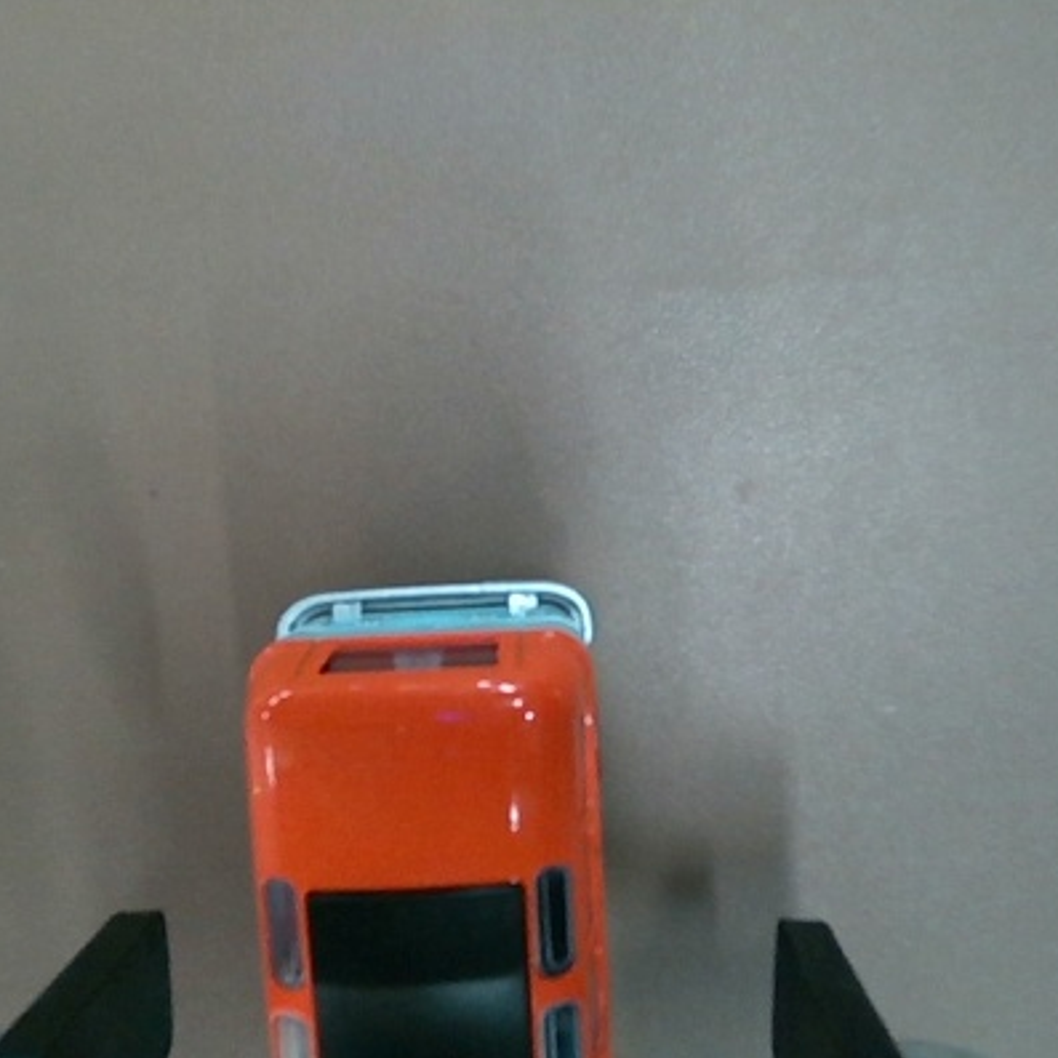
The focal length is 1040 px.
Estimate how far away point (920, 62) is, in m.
0.169
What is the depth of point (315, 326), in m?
0.170
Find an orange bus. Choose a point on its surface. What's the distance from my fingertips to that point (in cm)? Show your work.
Where the fingertips would meet: at (482, 947), depth: about 16.4 cm
Orange bus: at (422, 720), depth: about 12.3 cm
Forward = object depth - fingertip depth = 12.3 - 16.4 = -4.1 cm
Right of the fingertips: about -0.4 cm
Down from the fingertips: about -4.2 cm
Straight-line distance = sqrt(forward^2 + right^2 + down^2) = sqrt((-4.1)^2 + (-0.4)^2 + (-4.2)^2) = 5.9 cm
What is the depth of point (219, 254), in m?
0.169
